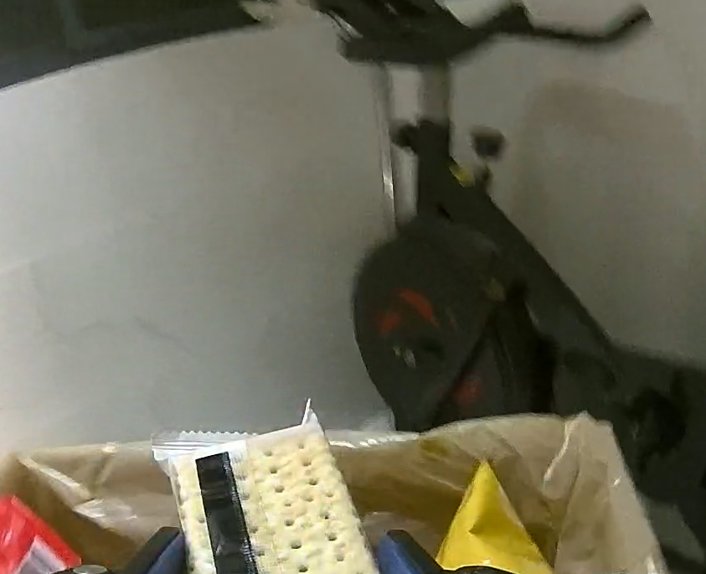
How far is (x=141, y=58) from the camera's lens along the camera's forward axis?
1.10 m

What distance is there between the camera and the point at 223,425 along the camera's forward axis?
1.31m

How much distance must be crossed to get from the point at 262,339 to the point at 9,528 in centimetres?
116.2

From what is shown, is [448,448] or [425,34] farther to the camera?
[425,34]

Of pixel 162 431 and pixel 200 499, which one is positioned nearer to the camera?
pixel 200 499

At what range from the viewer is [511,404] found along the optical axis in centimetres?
107.5

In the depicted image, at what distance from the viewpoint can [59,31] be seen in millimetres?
1110

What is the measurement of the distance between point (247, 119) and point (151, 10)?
33.5 cm

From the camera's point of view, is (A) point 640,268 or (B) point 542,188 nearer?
(A) point 640,268

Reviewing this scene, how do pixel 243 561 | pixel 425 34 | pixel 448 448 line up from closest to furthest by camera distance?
pixel 243 561, pixel 448 448, pixel 425 34

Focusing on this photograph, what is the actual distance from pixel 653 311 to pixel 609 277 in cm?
11.2

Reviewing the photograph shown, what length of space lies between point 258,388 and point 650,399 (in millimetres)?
817

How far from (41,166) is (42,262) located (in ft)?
0.57

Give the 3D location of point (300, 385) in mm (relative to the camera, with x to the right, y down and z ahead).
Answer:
(-119, 221, 1416)

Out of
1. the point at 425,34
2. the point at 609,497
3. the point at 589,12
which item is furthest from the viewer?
the point at 589,12

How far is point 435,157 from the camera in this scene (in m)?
1.05

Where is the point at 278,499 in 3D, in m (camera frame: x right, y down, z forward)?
(-0.017, 0.049, 0.138)

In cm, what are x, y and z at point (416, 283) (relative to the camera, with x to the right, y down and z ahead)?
(11.9, -0.8, 117.6)

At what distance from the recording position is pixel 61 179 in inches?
40.72

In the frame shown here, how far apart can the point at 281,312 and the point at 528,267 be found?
57.9 centimetres

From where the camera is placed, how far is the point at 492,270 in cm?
102.1

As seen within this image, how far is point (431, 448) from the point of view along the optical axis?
0.776 ft

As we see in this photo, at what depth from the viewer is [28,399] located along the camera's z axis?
1033 mm
